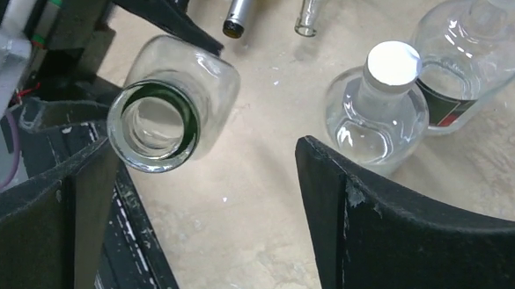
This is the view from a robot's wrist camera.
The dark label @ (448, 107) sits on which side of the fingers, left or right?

Right.

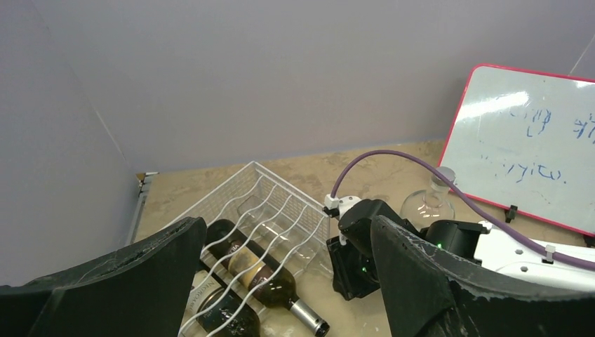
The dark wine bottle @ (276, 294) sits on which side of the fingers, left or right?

Left.

